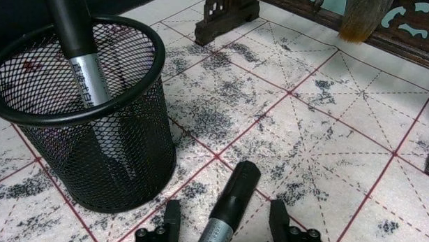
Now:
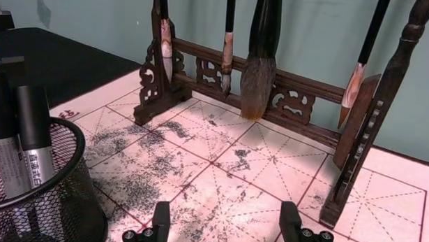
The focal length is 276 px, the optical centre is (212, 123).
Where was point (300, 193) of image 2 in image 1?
[400, 136]
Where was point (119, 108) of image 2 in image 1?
[176, 25]
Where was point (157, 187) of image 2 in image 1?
[228, 115]
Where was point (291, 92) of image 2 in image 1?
[418, 5]
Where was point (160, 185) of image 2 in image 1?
[230, 113]
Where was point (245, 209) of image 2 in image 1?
[333, 148]
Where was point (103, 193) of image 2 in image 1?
[168, 117]
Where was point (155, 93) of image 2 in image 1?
[221, 7]
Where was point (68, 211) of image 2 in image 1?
[145, 131]
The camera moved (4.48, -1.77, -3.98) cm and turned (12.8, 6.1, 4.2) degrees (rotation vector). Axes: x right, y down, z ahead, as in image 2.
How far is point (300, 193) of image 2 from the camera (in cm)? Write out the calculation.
Match in image 1: (400, 136)
Lens distortion: small
With the camera's turn undone = (400, 136) rotated by (-12.8, -6.1, -4.2) degrees = (367, 184)
Shift in x = 367 - 300 = 67 px
Pixels from centre = 367 - 212 = 155 px
Depth = (focal length * move right - pixels from centre * move ahead) / shift = (276 * 4.48 - 155 * (-3.98)) / 67 = (1236.48 - (-616.9)) / 67 = 1853.38 / 67 = 27.7 cm
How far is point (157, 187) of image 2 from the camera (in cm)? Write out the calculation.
Match in image 1: (228, 115)
Lens distortion: small
With the camera's turn undone = (228, 115) rotated by (-12.8, -6.1, -4.2) degrees = (200, 177)
Shift in x = 200 - 157 = 43 px
Pixels from centre = 200 - 212 = -12 px
Depth = (focal length * move right - pixels from centre * move ahead) / shift = (276 * 4.48 - (-12) * (-3.98)) / 43 = (1236.48 - 47.76) / 43 = 1188.72 / 43 = 27.6 cm
